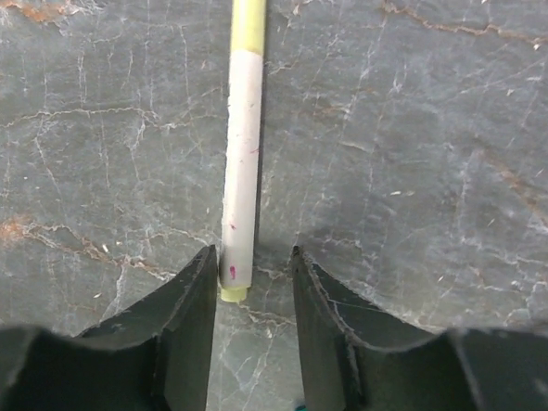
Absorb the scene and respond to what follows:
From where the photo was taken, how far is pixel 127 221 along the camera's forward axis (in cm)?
16.9

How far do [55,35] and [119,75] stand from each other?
0.037 m

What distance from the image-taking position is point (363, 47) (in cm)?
14.6

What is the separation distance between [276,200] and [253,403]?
0.083 metres

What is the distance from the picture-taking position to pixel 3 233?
0.184m

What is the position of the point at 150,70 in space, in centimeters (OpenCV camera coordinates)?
(-5.1, -5.6, 16.4)

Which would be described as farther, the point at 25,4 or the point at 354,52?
the point at 25,4

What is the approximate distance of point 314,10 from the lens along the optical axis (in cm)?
14.9

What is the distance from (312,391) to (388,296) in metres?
0.070

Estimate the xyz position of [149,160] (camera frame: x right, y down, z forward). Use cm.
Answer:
(-5.2, -1.9, 16.6)

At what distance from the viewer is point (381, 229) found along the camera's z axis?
0.147 meters

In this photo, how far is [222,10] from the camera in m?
0.156

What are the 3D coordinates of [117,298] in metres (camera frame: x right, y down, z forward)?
(-0.069, 0.041, 0.172)

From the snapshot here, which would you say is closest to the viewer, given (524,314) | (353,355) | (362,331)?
(353,355)

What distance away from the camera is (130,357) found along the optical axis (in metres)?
0.045

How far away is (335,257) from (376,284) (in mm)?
18

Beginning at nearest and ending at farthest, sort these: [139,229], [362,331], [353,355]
1. [353,355]
2. [362,331]
3. [139,229]

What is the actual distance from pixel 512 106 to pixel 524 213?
36 mm

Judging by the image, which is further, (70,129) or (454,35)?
(70,129)

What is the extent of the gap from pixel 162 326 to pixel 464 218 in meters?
0.111

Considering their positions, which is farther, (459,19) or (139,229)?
(139,229)

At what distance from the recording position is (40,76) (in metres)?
0.175

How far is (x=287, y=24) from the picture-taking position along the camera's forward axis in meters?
0.151
